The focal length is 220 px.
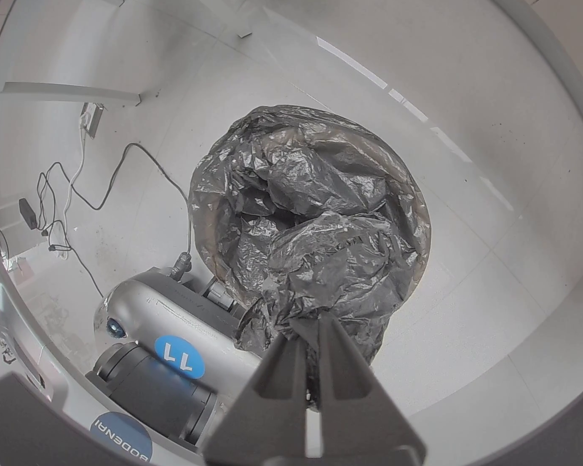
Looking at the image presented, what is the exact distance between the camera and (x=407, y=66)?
303mm

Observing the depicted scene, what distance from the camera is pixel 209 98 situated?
407 millimetres

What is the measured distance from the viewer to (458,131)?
326 mm

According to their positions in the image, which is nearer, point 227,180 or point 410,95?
point 227,180

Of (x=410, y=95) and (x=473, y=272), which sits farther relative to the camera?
(x=473, y=272)

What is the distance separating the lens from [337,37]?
0.31 metres

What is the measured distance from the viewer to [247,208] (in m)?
0.23

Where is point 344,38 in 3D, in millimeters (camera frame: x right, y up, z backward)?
(96, 364, -308)

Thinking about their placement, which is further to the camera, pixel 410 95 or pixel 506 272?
pixel 506 272

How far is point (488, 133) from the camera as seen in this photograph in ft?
1.02

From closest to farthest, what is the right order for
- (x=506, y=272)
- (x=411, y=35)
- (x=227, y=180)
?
(x=227, y=180) → (x=411, y=35) → (x=506, y=272)

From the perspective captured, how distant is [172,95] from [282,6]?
31.9cm

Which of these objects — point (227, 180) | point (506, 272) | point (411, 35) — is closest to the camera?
point (227, 180)

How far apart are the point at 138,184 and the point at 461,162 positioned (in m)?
0.79

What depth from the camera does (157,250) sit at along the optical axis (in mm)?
591

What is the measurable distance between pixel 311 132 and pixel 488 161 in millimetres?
436

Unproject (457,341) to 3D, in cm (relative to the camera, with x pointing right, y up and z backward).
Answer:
(49.3, -34.9, -52.9)

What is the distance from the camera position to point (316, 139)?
6.03 inches

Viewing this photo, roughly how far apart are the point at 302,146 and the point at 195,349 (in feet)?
1.21

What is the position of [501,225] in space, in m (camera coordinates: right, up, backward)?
(0.486, 0.000, -0.376)

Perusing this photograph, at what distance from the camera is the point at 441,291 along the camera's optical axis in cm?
47.7

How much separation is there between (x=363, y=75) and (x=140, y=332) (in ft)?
2.08

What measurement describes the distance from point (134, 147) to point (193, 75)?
25.6 cm
